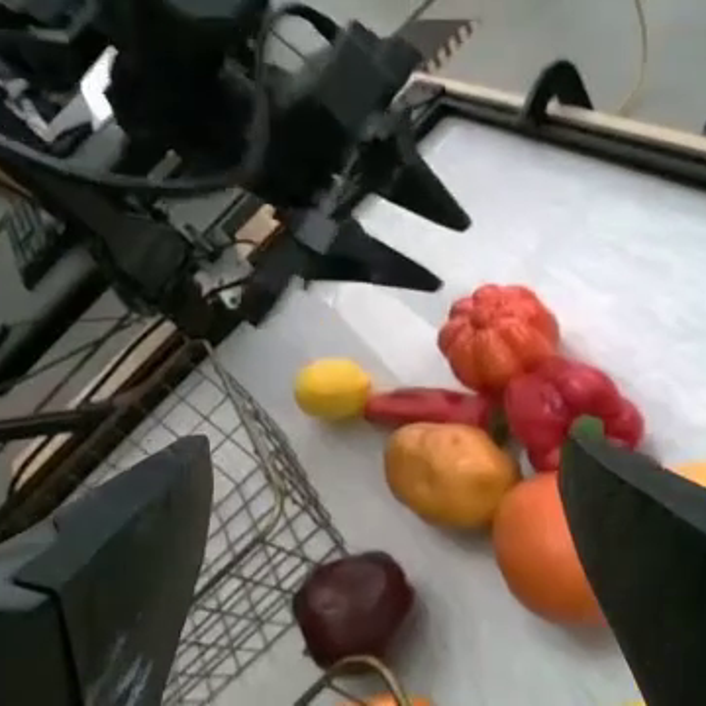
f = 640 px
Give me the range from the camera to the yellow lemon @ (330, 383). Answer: ~53 centimetres.
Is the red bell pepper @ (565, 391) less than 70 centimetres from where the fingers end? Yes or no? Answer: Yes.
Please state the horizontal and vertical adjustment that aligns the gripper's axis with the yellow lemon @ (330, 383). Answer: Left 1 centimetre and down 15 centimetres.
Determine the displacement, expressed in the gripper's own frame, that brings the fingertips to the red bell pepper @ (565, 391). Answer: Right 13 centimetres, down 9 centimetres and forward 24 centimetres.
